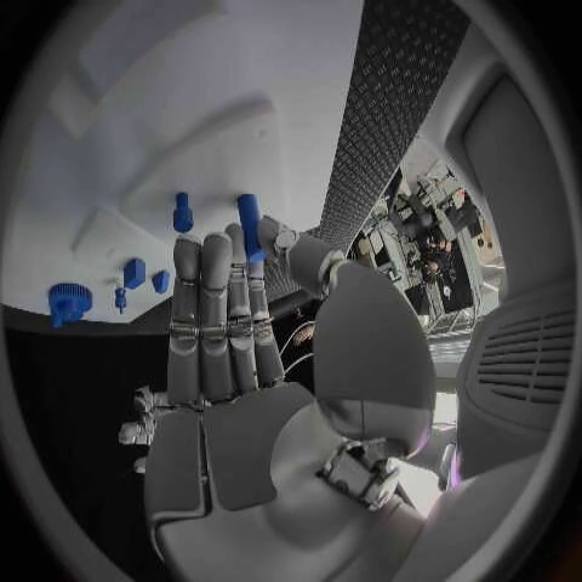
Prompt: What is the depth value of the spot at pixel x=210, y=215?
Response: about 4.6 inches

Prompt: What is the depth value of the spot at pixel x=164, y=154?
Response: about 2.5 inches

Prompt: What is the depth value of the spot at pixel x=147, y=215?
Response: about 3.4 inches

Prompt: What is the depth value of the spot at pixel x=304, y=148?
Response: about 4.1 inches

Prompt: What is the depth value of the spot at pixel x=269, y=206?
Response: about 5.8 inches

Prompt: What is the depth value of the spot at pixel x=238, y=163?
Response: about 3.5 inches

